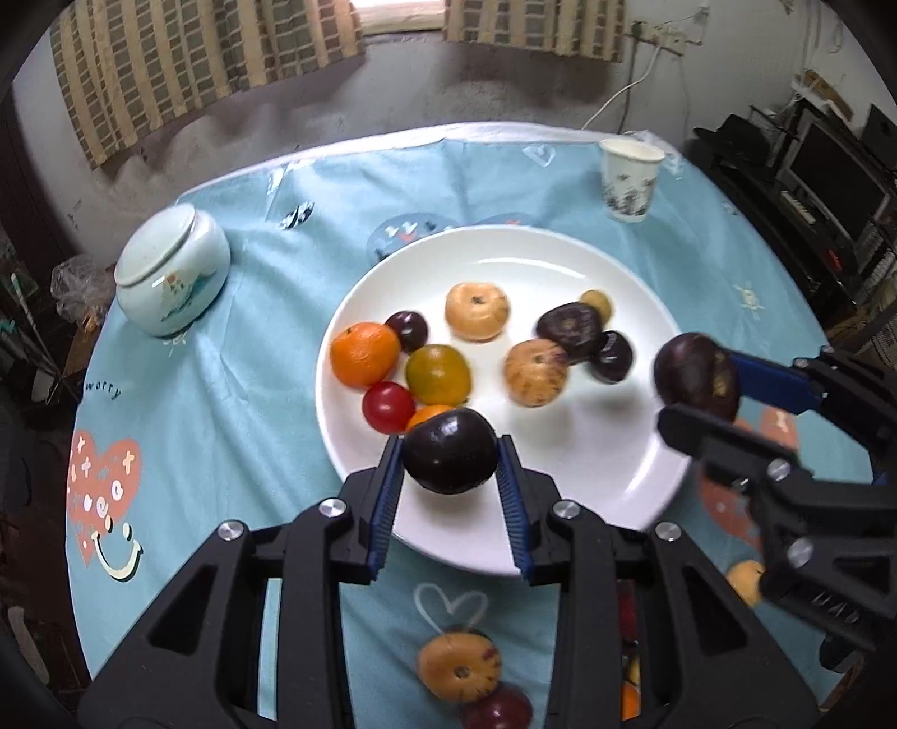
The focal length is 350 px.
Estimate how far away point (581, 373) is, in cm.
23.1
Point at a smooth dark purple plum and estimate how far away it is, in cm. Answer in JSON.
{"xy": [451, 457], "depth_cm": 10.7}
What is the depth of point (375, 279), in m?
0.248
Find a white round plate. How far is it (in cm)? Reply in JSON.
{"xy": [594, 494], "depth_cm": 18.7}
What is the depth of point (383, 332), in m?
0.205
